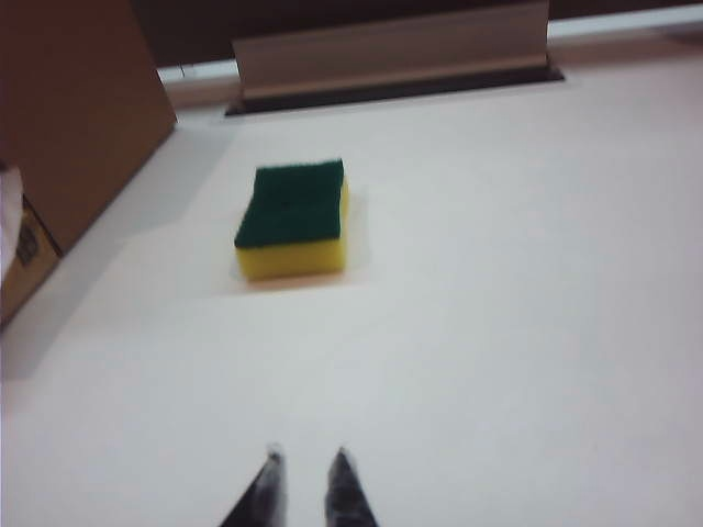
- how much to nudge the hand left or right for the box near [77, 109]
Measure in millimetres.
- 226mm to the left
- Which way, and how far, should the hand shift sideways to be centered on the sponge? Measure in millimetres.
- 41mm to the left
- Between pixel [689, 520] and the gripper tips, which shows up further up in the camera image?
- the gripper tips
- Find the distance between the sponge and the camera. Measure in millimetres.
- about 336mm
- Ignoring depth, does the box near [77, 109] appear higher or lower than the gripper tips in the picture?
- higher
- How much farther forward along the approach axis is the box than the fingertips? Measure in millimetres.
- about 345mm
